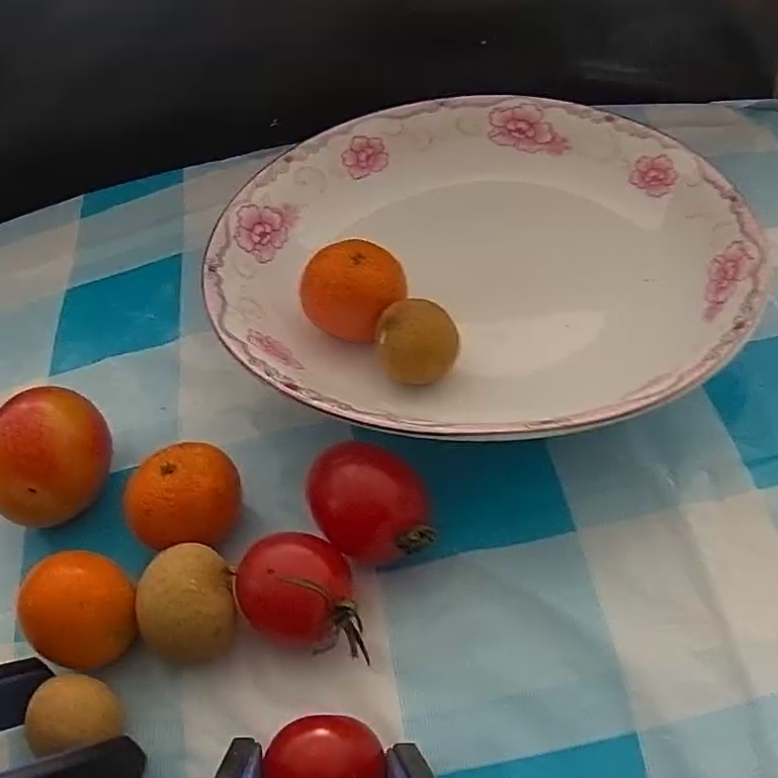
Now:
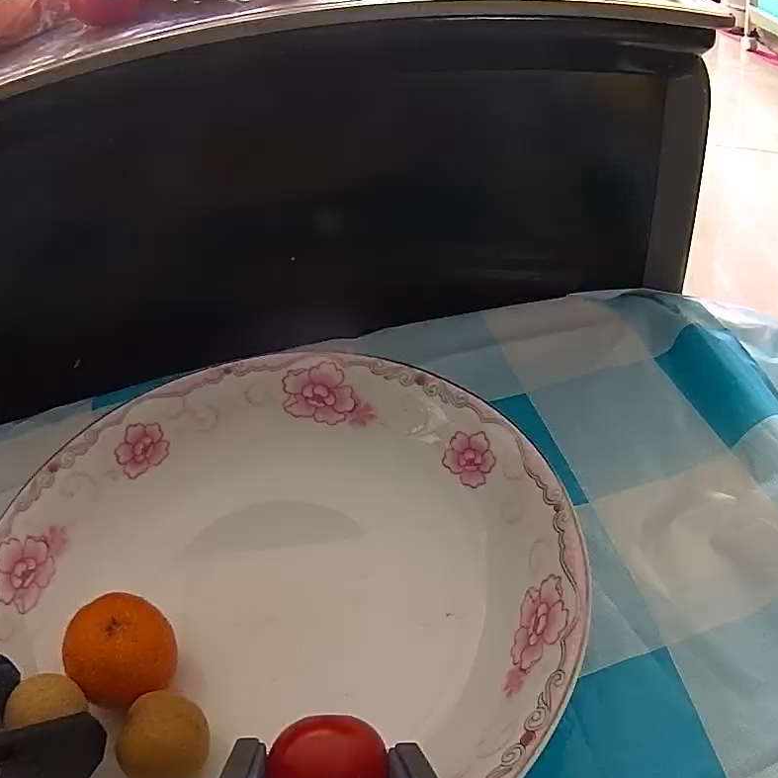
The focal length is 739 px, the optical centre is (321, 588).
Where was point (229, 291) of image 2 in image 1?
[430, 59]
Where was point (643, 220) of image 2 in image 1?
[772, 48]
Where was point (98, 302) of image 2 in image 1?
[313, 57]
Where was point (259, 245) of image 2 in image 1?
[460, 23]
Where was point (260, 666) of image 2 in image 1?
[486, 308]
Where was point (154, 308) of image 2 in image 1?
[362, 68]
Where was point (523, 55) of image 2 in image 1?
out of view
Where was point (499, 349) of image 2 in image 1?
[658, 129]
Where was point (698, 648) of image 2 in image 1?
out of view
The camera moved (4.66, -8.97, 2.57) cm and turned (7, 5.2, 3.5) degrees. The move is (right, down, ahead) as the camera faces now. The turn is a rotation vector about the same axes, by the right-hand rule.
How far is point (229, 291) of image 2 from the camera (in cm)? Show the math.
Match in image 1: (430, 59)
Lens distortion: too large to triangulate
Depth ≈ 27.6 cm
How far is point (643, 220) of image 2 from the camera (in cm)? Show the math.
Match in image 1: (772, 48)
Lens distortion: too large to triangulate
Depth ≈ 25.6 cm
